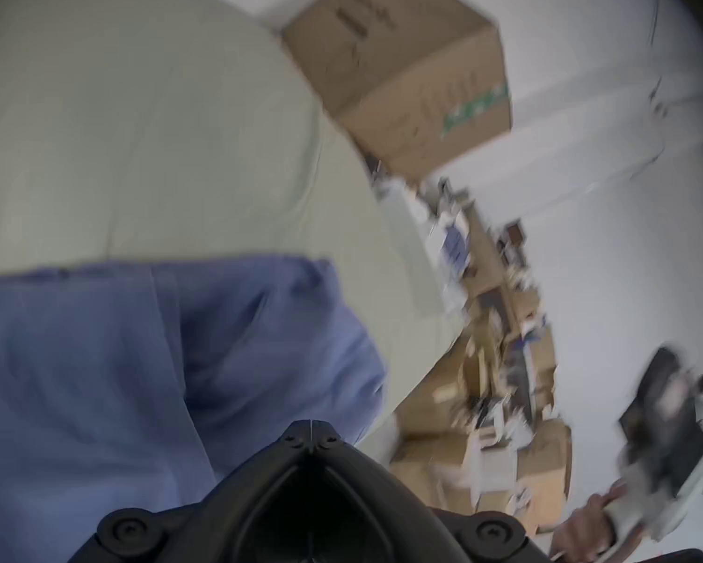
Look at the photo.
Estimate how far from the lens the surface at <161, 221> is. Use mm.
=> 165 mm
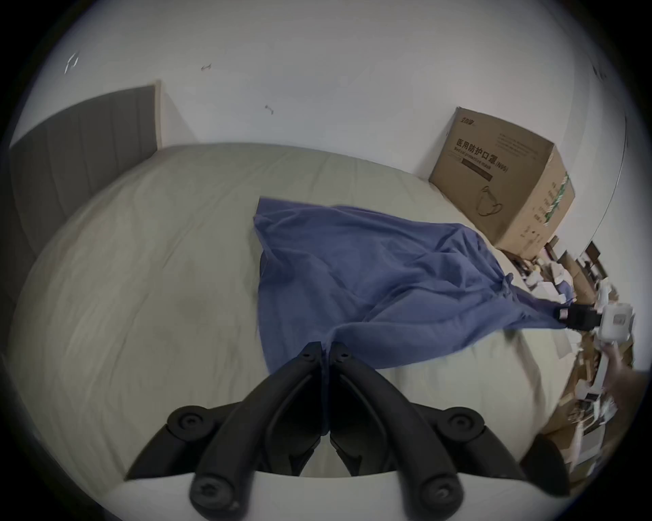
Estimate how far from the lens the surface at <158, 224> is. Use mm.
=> 261 mm
